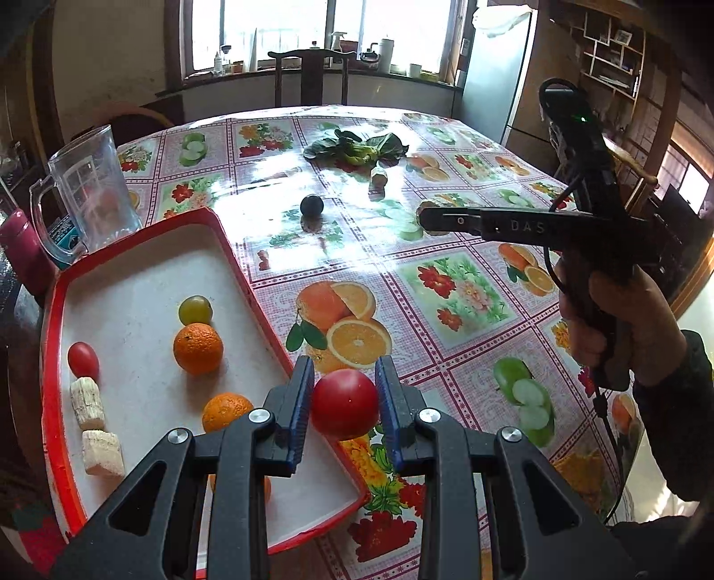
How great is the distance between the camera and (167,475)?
1.91 inches

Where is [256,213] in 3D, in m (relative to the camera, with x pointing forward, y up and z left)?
(0.305, 0.094, 0.103)

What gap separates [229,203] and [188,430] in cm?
31.0

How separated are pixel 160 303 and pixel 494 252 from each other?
368 millimetres

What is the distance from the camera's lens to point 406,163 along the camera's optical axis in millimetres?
423

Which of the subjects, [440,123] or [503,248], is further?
[440,123]

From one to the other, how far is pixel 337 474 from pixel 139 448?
138 mm

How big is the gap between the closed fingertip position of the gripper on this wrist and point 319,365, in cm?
6.6

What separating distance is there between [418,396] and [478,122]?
73.19 inches

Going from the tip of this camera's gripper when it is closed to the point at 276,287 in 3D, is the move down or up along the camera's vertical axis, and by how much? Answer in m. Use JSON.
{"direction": "up", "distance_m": 0.039}

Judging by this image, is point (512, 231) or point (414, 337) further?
point (414, 337)

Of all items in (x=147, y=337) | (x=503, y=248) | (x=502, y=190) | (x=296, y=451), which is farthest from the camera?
(x=502, y=190)

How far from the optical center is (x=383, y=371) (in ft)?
0.359

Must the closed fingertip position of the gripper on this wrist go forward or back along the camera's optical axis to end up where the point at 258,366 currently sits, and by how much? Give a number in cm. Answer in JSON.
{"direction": "forward", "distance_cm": 5.4}

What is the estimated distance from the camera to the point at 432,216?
19.7 centimetres

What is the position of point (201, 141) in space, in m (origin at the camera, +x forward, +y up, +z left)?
(0.367, 0.256, 0.240)

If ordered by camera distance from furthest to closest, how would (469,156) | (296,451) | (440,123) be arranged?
1. (440,123)
2. (469,156)
3. (296,451)

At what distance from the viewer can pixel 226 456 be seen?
0.197 feet

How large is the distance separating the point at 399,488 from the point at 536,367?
6.41 inches

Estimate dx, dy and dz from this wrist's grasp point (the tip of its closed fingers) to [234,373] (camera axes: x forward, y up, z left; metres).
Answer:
(0.048, -0.022, 0.076)

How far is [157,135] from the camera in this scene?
34.8 centimetres

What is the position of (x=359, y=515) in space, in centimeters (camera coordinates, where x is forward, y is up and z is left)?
(12.6, -13.4, -0.9)

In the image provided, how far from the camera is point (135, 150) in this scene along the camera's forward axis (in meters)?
0.321

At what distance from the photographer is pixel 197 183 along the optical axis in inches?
13.17

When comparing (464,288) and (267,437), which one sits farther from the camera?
(464,288)

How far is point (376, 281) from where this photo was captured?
250 millimetres

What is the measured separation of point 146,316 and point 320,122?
1.469 ft
